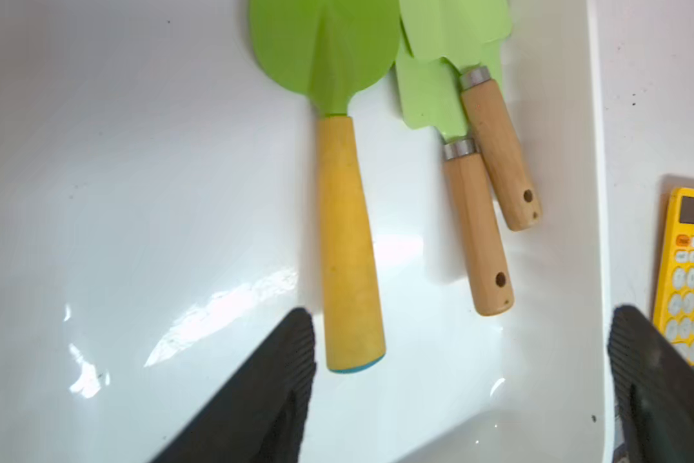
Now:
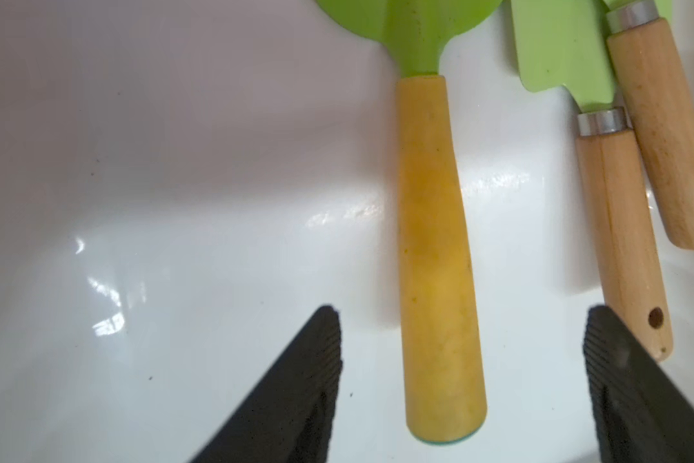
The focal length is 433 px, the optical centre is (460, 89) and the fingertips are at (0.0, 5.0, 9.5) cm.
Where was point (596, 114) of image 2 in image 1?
[456, 143]
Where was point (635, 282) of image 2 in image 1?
[486, 255]
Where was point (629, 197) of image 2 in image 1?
[479, 197]
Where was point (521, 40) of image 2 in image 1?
[404, 94]
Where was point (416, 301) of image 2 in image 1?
[335, 270]
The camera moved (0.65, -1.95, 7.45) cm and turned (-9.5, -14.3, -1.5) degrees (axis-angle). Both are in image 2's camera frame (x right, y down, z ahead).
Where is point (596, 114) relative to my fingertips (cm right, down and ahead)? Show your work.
In image 1: (456, 143)
Lens distortion: small
With the camera's turn undone = (456, 143) rotated by (9.5, 14.3, 1.5) degrees = (565, 72)
Disparity in y = 72 - 114 = -42 px
Pixels from centre = 72 - 89 = -17 px
Depth = (focal length × move down - pixels from centre × move ahead) / disparity = (433 × (-1.95) - (-17) × 7.45) / (-42) = (-844.35 - (-126.65)) / (-42) = -717.7 / (-42) = 17.1 cm
Right of the camera = (x - centre x) × depth / focal length = (596 - 460) × 17.1 / 433 = 5.4 cm
Down from the camera = (y - centre y) × depth / focal length = (114 - 89) × 17.1 / 433 = 1.0 cm
From the fingertips = (right, down, depth) - fingertips = (5.4, 1.0, 17.1) - (0.0, 5.0, 9.5) = (5.4, -4.0, 7.6) cm
Between the fingers? no
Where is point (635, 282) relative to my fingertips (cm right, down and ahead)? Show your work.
In image 1: (486, 255)
Lens distortion: small
With the camera's turn undone = (486, 255) rotated by (9.5, 14.3, 1.5) degrees = (591, 184)
Disparity in y = 184 - 282 = -98 px
Pixels from centre = 184 - 89 = 95 px
Depth = (focal length × move down - pixels from centre × move ahead) / disparity = (433 × (-1.95) - 95 × 7.45) / (-98) = (-844.35 - 707.75) / (-98) = -1552.1 / (-98) = 15.8 cm
Right of the camera ≈ 6.4 cm
Down from the camera ≈ 6.6 cm
From the fingertips = (right, down, depth) - fingertips = (6.4, 6.6, 15.8) - (0.0, 5.0, 9.5) = (6.4, 1.6, 6.3) cm
Between the fingers? no
